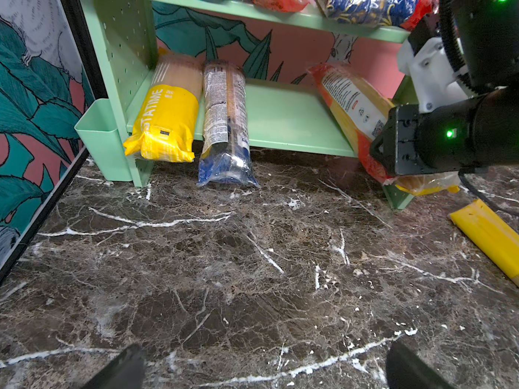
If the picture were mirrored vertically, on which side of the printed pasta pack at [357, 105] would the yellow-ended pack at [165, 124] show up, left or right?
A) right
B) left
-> B
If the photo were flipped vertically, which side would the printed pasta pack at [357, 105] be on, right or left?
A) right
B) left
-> A
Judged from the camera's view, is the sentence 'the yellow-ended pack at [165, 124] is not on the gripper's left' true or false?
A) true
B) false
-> B
